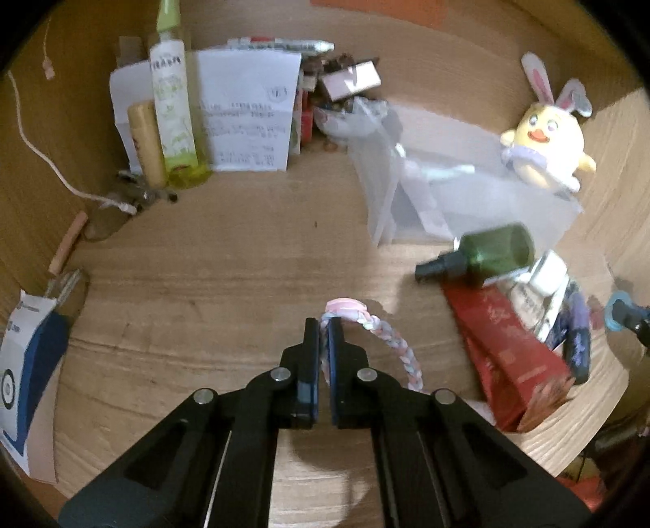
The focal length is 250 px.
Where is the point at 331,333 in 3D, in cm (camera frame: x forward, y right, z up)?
(10.4, 0.3, -3.0)

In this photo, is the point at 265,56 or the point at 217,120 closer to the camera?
the point at 265,56

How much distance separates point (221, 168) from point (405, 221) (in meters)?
0.211

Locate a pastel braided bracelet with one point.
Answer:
(385, 337)

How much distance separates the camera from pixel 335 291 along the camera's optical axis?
0.536 ft

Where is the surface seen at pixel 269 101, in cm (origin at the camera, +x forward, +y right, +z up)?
(20.1, -5.3, 15.7)

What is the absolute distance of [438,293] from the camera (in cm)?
16.7

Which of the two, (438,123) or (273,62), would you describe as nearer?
(273,62)

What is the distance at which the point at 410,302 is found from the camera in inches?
6.34

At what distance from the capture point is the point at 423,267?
0.165m

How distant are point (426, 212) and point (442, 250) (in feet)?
0.153

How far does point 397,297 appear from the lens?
16.4 cm

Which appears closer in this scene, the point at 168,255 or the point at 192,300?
the point at 192,300

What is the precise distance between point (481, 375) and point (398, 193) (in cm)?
12.6

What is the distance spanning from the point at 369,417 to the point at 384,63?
0.424 metres

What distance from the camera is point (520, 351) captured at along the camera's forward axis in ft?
0.341

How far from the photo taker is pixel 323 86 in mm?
256

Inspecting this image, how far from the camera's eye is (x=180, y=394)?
108 millimetres
